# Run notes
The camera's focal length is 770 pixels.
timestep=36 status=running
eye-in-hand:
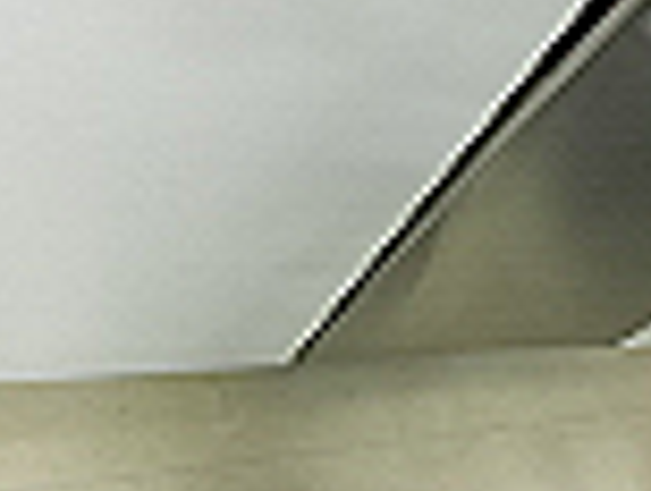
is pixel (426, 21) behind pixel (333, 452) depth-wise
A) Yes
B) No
B)
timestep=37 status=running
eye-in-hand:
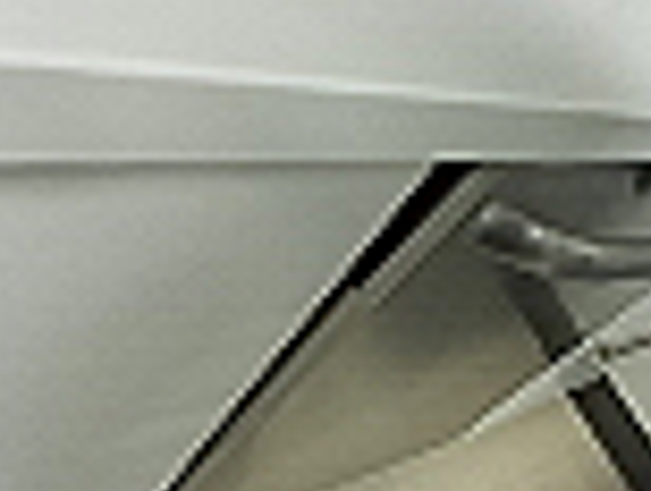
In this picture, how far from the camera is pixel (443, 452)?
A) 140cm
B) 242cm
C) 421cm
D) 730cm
A)
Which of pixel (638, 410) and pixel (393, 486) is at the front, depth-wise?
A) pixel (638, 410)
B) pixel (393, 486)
B)
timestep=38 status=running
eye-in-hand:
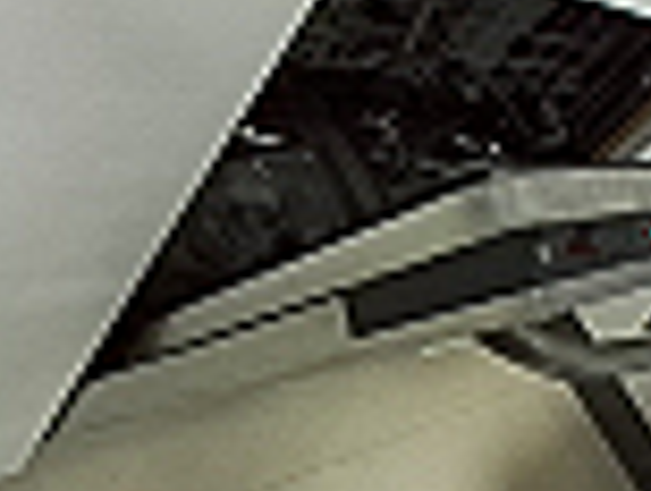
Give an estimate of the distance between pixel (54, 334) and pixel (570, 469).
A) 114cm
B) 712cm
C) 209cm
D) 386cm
A)
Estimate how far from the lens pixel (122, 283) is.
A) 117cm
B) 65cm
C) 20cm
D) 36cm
B)
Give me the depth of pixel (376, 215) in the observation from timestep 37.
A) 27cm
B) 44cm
B)
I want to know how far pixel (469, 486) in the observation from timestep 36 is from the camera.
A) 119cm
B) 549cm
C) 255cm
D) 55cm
A)
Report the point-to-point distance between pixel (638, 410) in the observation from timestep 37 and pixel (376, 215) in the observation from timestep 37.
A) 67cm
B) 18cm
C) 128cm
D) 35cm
C)
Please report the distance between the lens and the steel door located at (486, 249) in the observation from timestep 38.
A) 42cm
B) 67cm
A)
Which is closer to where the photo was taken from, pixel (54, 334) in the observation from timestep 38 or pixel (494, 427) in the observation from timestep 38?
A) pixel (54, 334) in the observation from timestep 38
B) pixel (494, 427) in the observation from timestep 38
A)
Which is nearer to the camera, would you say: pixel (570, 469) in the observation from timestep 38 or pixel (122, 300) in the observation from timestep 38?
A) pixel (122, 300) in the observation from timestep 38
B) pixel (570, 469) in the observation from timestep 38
A)
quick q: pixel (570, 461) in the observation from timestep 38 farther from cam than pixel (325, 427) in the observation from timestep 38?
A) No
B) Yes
B)
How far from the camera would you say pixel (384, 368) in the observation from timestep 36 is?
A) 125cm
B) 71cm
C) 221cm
A)
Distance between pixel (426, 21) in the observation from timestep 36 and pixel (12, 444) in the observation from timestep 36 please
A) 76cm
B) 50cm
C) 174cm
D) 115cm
A)
